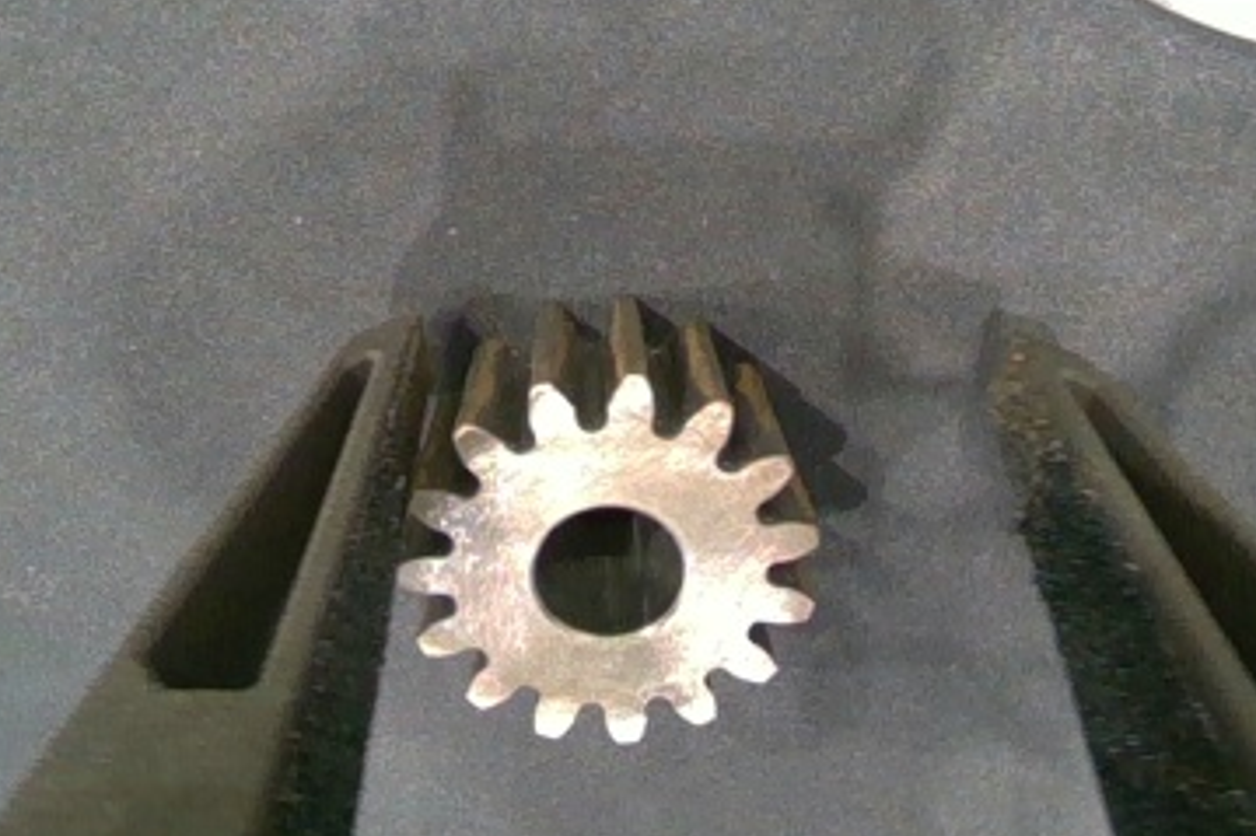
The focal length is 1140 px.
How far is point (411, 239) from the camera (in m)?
0.125
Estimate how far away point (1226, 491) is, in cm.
14.2
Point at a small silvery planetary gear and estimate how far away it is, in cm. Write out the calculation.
Location: (582, 624)
Edge pixels: (537, 728), (708, 329)
Apparent size = √((708 − 537)² + (728 − 329)²) = 434 px
Physical size ≈ 4.6 cm
Distance = focal length × physical size ÷ apparent size = 1140 × 4.6 ÷ 434 = 12.1 cm
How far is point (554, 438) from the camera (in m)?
0.106
